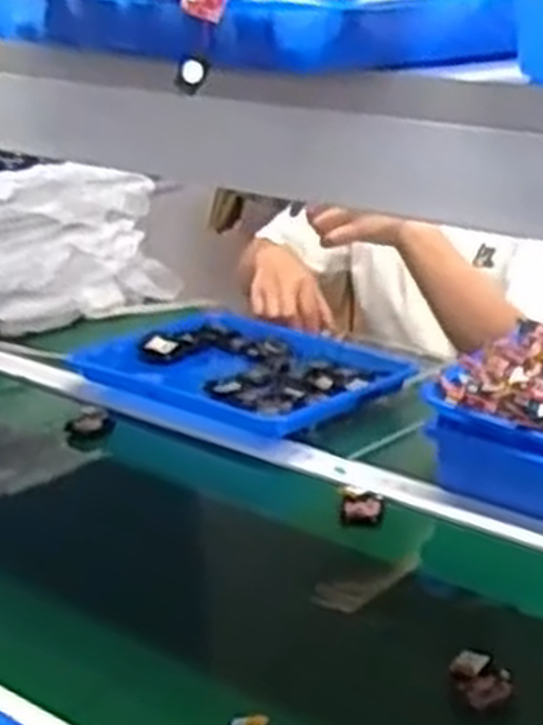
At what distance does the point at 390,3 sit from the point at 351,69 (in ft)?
0.089

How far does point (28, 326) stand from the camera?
1.472m

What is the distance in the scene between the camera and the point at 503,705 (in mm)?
738

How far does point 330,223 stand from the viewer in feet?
3.828

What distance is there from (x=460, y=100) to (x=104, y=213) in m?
1.116

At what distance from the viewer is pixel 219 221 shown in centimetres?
264.6

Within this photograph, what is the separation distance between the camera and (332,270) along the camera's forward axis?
4.967 ft

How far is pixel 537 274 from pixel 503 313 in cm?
13.3

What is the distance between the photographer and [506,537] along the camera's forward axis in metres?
1.022

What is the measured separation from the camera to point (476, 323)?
1.213 meters

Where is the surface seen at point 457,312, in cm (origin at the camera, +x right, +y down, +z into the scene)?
(19.1, -5.1, 120.9)

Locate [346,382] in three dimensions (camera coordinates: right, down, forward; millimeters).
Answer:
(76, 21, 1200)

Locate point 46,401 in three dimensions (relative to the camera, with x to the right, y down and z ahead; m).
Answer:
(-0.274, 0.049, 1.484)

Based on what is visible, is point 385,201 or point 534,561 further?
point 534,561

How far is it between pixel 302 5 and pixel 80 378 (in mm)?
907

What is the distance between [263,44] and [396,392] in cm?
81.6

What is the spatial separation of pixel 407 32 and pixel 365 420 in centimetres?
76.5

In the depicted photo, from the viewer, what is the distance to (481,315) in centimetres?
121.1

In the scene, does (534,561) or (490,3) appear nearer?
(490,3)

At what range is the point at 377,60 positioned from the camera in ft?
1.438
